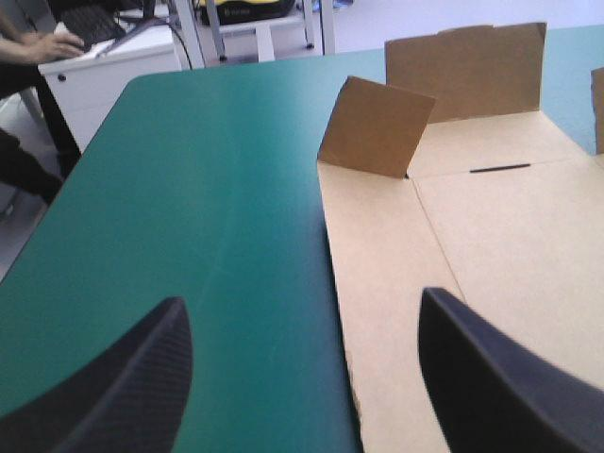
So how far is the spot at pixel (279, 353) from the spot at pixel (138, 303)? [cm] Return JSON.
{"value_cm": 13.0}
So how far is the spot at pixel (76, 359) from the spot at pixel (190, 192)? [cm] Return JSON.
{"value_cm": 20.1}
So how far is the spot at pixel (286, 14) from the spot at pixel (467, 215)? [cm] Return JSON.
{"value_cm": 234.2}
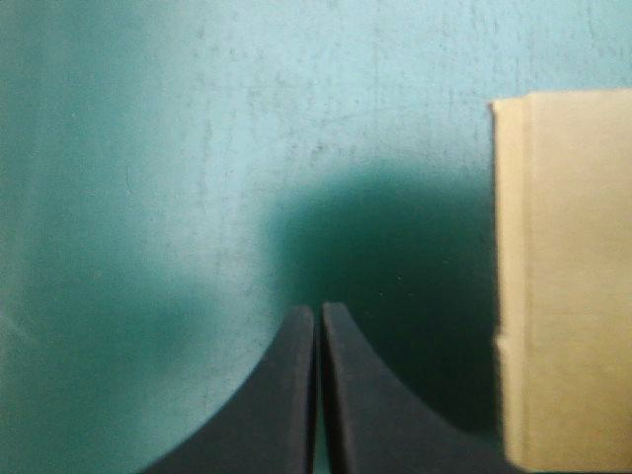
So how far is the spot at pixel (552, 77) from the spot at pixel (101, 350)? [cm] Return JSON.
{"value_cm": 29.7}
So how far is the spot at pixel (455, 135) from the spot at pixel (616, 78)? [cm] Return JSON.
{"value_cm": 13.6}
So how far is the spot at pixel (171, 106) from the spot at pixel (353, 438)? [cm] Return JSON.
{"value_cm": 19.6}
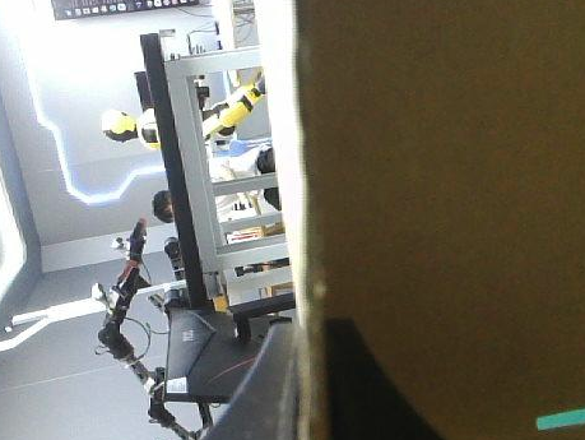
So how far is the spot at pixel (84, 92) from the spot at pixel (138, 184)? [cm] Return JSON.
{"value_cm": 83.3}
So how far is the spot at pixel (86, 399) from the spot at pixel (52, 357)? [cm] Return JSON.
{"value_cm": 50.5}
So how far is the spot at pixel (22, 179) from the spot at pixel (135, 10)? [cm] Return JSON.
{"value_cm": 159.5}
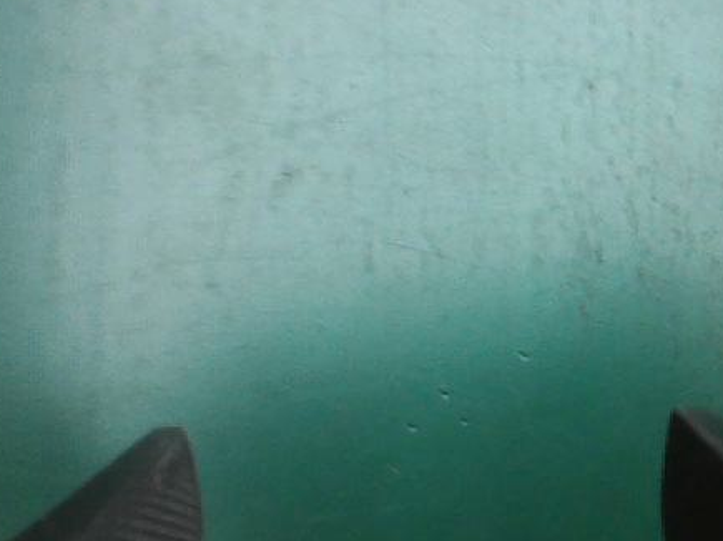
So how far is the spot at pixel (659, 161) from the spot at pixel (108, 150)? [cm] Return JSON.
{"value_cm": 18.2}
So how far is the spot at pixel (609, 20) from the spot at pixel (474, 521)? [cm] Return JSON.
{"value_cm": 17.5}
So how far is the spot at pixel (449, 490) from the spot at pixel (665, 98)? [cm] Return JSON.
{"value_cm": 15.8}
